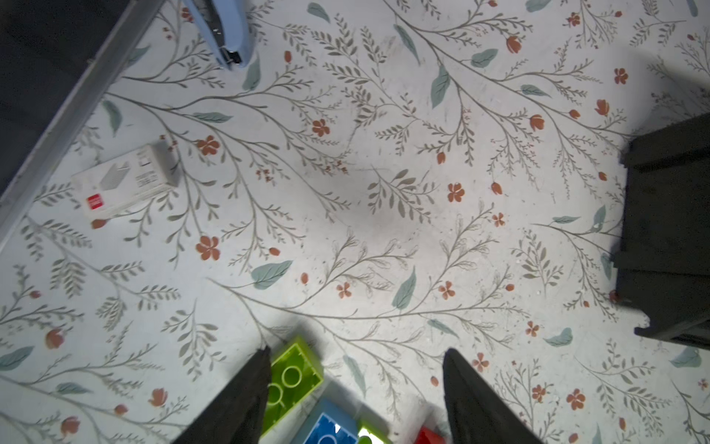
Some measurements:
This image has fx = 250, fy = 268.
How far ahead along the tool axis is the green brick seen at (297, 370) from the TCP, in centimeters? That'd be 5.0 centimeters.
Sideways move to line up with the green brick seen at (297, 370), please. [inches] Estimate: 1.6 inches to the left.
